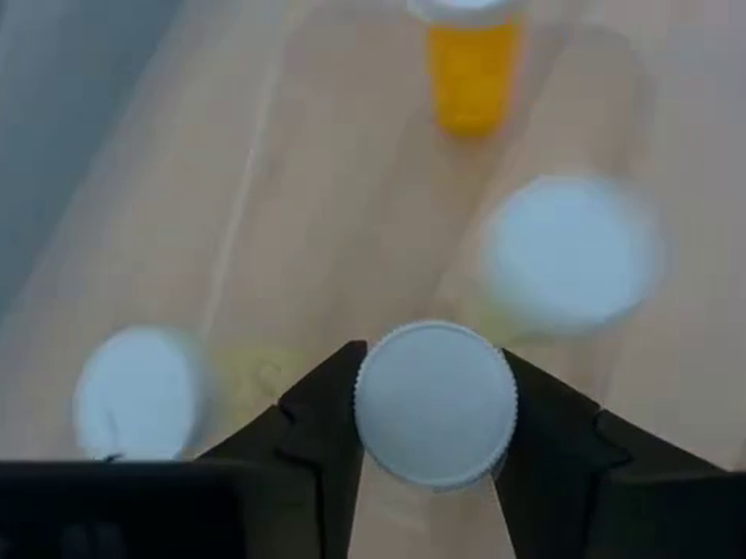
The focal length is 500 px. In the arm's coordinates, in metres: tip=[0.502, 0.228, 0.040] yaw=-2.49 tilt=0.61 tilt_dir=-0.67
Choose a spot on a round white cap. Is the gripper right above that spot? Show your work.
Round white cap: pixel (437, 406)
Where the gripper would land: (431, 371)
Error right in the image ~ 0.005 m
Error up in the image ~ -0.007 m
Image right, in the arm's axes = (cos(yaw), sin(yaw)) = (cos(-2.49), sin(-2.49)) = (-0.795, -0.606)
Image up, in the arm's axes = (-sin(yaw), cos(yaw)) = (0.606, -0.795)
Move = error right * image right + error up * image up = 0.005 * (-0.795, -0.606) + (-0.007) * (0.606, -0.795) = (-0.008, 0.003) m
New position = tip + move = (0.502, 0.228) + (-0.008, 0.003) = (0.494, 0.231) m
Distance to move = sqrt((-0.008)**2 + 0.003**2) = 0.009 m
Lined up (within 0.02 m)? 0.009 < 0.02, so yes
